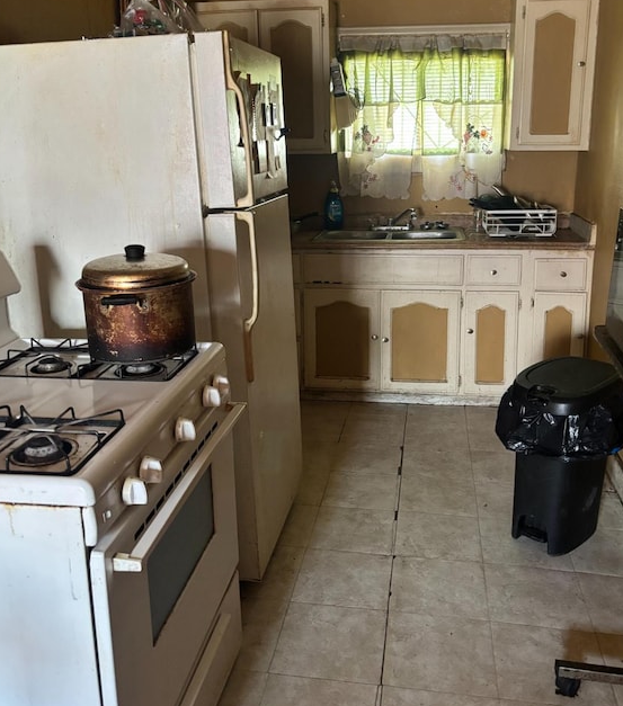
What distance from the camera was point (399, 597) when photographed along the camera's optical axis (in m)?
2.24

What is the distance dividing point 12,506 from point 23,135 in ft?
4.02

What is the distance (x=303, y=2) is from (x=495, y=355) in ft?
6.79

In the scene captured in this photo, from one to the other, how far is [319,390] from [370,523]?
4.35 feet

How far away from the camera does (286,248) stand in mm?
2520

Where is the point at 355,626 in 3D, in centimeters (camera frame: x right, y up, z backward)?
(13, -82, -211)

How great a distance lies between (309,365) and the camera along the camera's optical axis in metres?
3.87

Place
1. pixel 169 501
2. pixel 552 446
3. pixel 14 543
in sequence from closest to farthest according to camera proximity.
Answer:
pixel 14 543, pixel 169 501, pixel 552 446

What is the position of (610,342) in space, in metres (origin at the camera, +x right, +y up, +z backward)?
(0.80, 0.03, -1.86)

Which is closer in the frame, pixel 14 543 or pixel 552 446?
pixel 14 543

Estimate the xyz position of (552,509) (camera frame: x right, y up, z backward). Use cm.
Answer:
(82, -53, -238)

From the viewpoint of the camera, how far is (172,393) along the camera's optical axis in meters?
1.42

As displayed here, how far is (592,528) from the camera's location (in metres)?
2.50

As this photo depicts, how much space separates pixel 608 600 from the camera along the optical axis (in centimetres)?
220

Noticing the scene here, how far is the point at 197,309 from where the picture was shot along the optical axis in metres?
2.04

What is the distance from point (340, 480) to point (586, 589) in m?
1.10

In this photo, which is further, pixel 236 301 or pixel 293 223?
pixel 293 223

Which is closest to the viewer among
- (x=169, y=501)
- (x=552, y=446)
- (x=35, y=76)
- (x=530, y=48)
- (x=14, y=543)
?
(x=14, y=543)

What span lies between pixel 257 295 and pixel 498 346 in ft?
6.42

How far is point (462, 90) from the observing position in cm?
382

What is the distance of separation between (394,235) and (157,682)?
299 cm

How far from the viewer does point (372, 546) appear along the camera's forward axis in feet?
8.28

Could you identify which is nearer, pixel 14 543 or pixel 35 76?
pixel 14 543
